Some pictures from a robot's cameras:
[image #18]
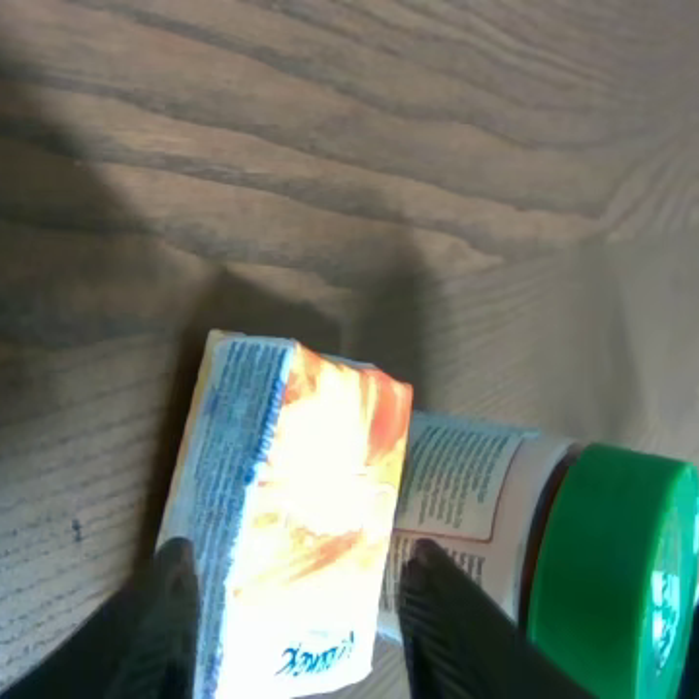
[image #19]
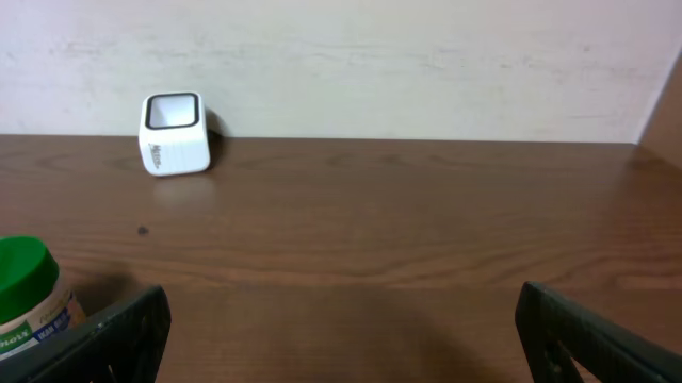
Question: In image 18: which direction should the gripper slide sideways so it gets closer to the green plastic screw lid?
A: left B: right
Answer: B

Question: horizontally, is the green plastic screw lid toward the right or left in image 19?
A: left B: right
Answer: A

